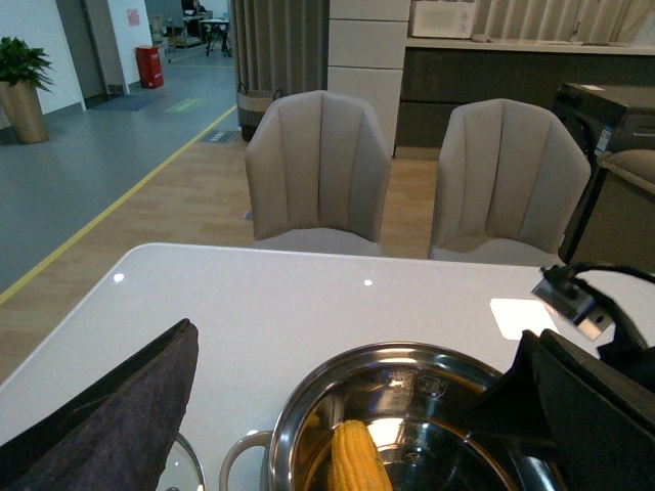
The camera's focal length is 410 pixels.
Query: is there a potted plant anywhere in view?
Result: Yes, at the upper left.
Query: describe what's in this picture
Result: A dark two-fingered gripper is over a white table with a shiny metal pot holding a yellow corn cob, with two padded chairs and an open indoor space behind.
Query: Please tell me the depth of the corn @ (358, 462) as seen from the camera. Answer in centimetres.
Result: 34.9 cm
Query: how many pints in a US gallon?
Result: There are 8 pints in a US gallon.
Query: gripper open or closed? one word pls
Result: Open
